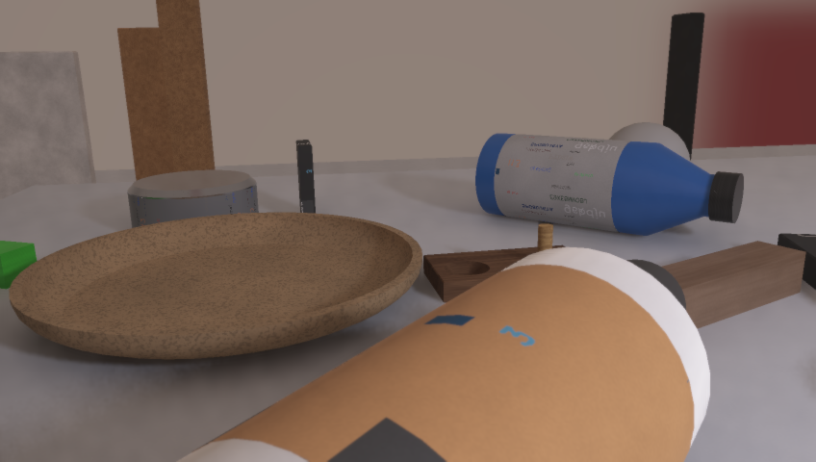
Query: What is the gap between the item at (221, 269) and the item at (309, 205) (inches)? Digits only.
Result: 2
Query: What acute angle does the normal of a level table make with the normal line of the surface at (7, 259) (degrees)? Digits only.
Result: 90
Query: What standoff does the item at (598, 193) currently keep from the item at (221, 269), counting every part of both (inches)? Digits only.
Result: 4
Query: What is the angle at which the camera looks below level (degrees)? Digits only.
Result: 15
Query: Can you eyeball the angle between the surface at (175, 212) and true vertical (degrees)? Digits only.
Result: 0
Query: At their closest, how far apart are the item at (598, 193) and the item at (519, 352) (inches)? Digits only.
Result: 7
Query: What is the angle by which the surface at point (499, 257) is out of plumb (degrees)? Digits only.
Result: 90
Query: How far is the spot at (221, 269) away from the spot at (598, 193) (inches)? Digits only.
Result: 9
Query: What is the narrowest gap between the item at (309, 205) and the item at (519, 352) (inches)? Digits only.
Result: 11
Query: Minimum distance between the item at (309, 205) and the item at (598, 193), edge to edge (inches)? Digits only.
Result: 5
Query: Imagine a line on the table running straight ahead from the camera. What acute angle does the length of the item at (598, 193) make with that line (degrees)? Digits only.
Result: 53
